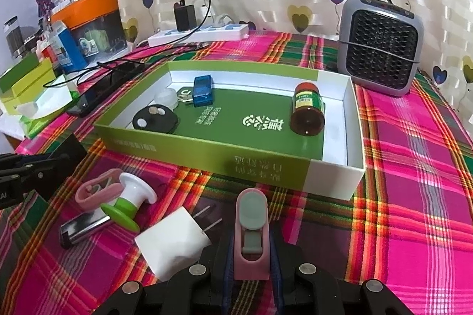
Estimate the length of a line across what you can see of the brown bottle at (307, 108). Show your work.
Actual span ≈ 2.8 cm
Endpoints: (292, 107), (324, 111)
Span in pixels = √((324 - 292)² + (111 - 107)²) = 32 px
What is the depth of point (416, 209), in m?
0.140
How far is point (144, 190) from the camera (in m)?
0.139
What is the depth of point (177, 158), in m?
0.171
